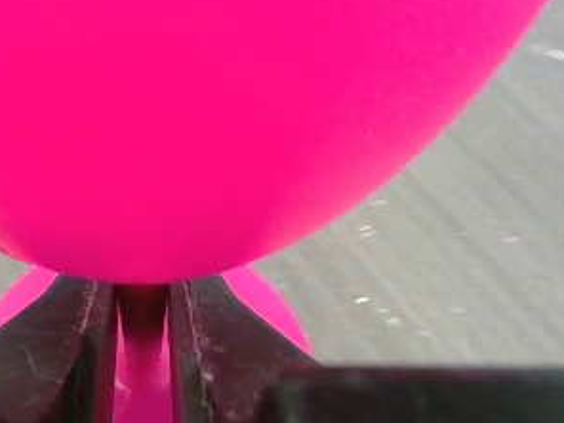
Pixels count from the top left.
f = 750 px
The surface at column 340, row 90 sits 6.5 cm from the camera.
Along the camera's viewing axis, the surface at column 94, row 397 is 9.0 cm out.
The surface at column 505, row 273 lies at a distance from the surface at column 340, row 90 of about 26.9 cm.
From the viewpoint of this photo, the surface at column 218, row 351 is 8.8 cm away.
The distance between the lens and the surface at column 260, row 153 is 6.8 cm.
